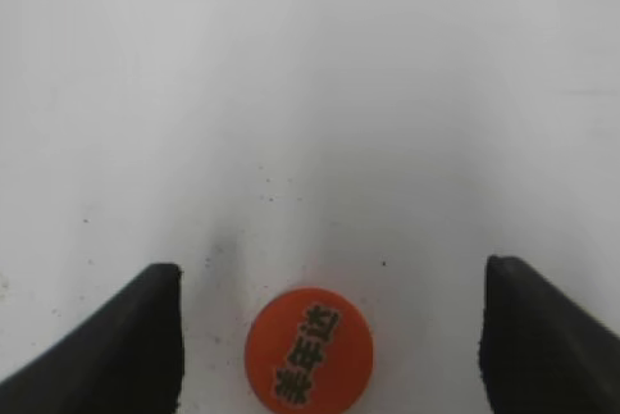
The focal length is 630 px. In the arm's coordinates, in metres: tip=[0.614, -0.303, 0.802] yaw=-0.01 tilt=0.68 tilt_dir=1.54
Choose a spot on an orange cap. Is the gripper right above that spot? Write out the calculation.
Orange cap: at (310, 353)
Where the gripper would land: (332, 317)
Gap right in the picture ≈ -0.005 m
Gap up in the picture ≈ -0.007 m
Picture right, in the arm's axes = (cos(yaw), sin(yaw)) = (cos(-0.01), sin(-0.01)) = (1.000, -0.010)
Picture up, in the arm's axes = (-sin(yaw), cos(yaw)) = (0.010, 1.000)
Move = gap right × picture right + gap up × picture up = -0.005 × (1.000, -0.010) + (-0.007) × (0.010, 1.000) = (-0.005, -0.007) m
Goal = tip + move = (0.614, -0.303) + (-0.005, -0.007) = (0.609, -0.310) m
Distance to move = √((-0.005)² + (-0.007)²) = 0.009 m
Lined up (within 0.02 m)? 0.009 < 0.02, so yes
